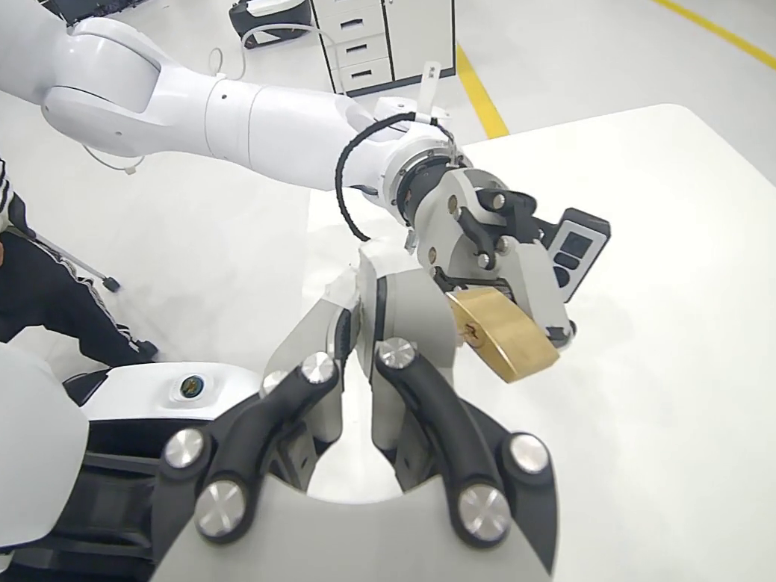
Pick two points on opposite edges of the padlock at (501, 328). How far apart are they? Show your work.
Actual span: about 3.0 cm
Opposite edges: (476, 353), (521, 309)
Span in pixels = sqrt((521 - 476)^2 + (353 - 309)^2) = 63 px
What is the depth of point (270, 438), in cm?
7.3
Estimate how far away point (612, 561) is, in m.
0.237
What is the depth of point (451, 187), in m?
0.228
